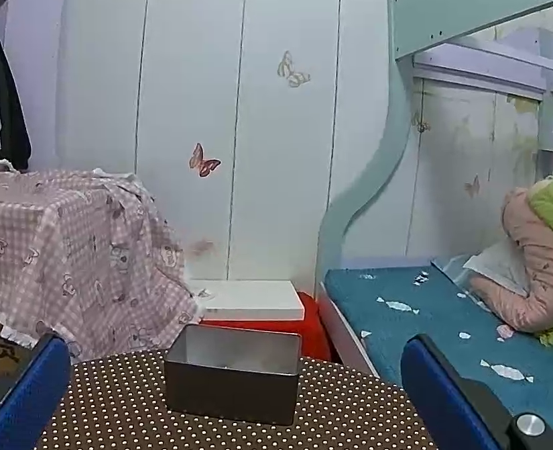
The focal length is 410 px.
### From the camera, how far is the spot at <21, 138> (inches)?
52.1 in

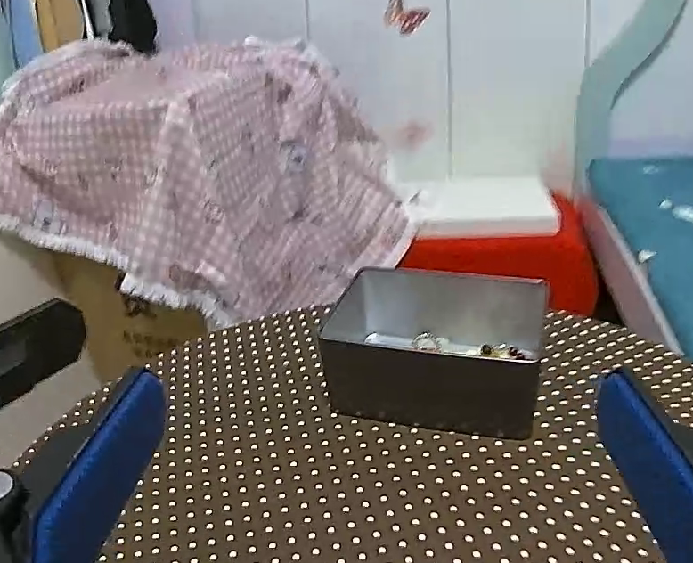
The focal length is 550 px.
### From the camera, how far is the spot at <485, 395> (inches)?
13.1 in

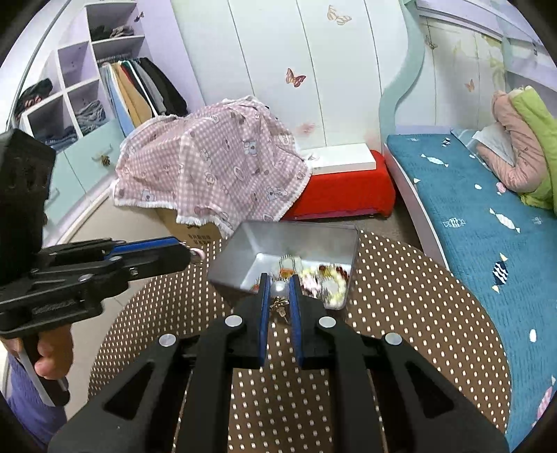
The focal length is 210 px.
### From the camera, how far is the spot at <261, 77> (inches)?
43.0 in

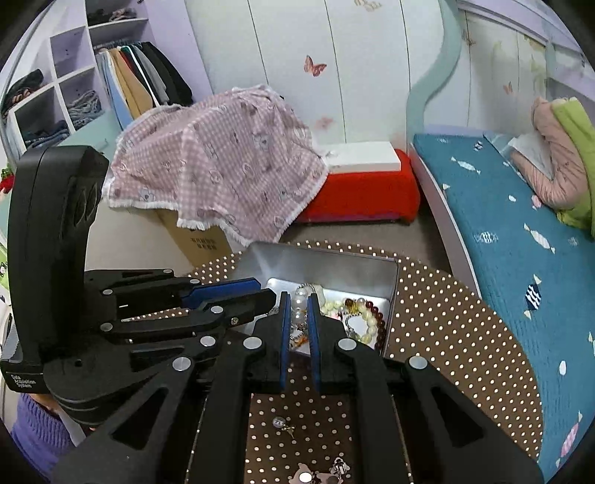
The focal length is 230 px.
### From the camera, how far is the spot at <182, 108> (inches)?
39.0 in

